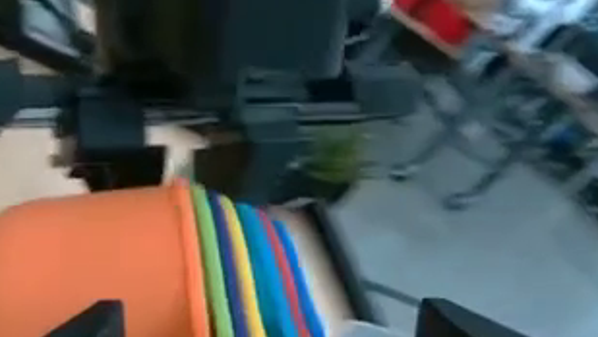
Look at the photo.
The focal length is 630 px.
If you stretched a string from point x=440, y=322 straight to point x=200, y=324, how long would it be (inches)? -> roughly 2.2 in
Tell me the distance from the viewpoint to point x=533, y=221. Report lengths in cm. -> Its depth is about 503.7 cm.
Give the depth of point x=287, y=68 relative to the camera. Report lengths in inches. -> It's about 6.9 in away.
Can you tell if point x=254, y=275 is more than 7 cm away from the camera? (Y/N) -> Y
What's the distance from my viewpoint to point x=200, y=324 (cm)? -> 13.3 cm, roughly.
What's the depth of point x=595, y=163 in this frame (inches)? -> Somewhere near 208.8 in.
